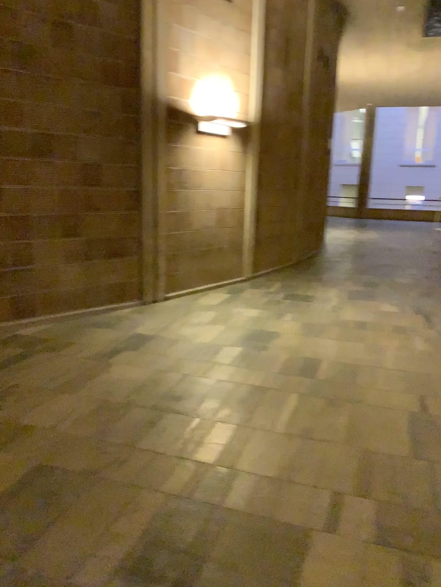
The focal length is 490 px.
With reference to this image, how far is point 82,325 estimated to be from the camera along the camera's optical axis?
16.1ft

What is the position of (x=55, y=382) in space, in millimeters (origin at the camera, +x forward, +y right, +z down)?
(3529, -1185, 692)

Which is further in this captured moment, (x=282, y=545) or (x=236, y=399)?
(x=236, y=399)

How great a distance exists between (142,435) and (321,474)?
1.02 meters

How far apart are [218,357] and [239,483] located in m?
1.78

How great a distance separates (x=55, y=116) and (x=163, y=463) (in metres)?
3.59

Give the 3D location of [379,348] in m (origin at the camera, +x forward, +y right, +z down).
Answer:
(4.46, 1.45, 0.56)

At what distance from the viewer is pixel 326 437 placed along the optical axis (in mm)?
2834

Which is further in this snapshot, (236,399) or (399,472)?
(236,399)

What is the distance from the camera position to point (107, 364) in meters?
3.90

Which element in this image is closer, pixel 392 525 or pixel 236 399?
pixel 392 525

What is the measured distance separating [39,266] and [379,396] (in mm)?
3373

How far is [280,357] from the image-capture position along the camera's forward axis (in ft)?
13.6

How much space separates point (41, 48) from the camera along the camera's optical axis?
4.52m

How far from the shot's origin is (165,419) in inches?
119

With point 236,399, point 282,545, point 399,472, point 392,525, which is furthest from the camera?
point 236,399

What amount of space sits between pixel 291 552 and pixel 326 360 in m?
2.31

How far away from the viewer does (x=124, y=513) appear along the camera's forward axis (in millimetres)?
2141

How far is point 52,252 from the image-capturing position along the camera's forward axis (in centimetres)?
493

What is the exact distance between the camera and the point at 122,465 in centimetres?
251

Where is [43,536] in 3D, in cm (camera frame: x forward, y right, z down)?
(199, -72, 102)

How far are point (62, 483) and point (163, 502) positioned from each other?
51 cm

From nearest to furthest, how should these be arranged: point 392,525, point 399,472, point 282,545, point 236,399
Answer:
point 282,545
point 392,525
point 399,472
point 236,399
